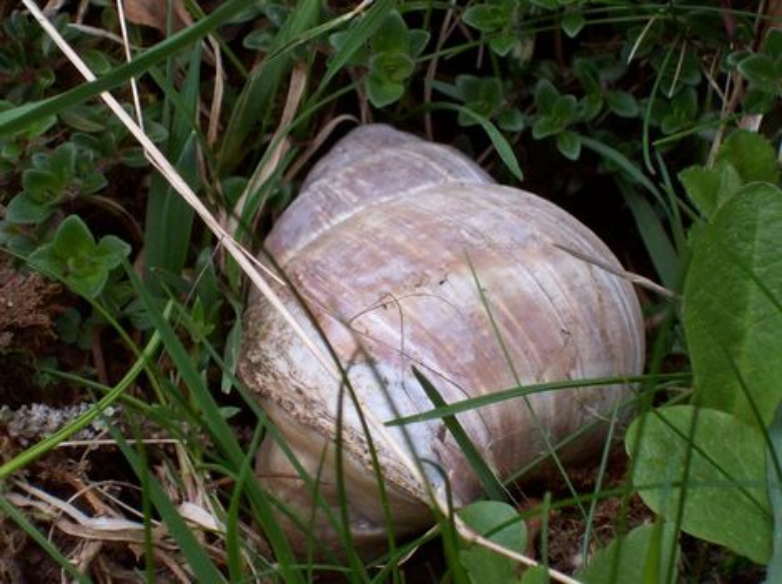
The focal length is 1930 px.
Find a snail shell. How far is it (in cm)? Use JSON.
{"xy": [430, 315], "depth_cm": 18.2}
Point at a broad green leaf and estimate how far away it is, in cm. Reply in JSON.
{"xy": [704, 476], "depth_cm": 17.1}
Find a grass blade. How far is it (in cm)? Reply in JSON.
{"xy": [465, 443], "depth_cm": 17.1}
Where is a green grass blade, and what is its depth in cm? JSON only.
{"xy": [529, 390], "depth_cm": 17.2}
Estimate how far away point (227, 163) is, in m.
0.21
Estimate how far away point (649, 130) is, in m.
0.22
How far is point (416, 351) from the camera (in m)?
0.18
